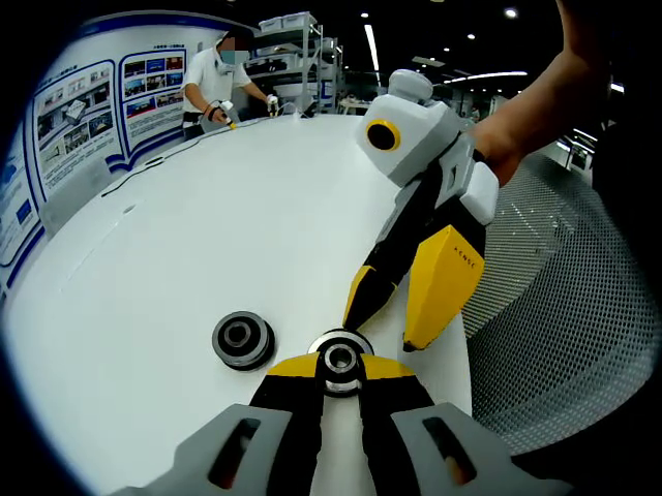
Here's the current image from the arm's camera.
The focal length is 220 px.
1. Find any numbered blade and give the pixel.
No numbered blade in this image.
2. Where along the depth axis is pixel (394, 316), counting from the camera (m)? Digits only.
0.168
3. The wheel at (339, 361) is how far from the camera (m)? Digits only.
0.127
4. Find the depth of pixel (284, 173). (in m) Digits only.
0.399
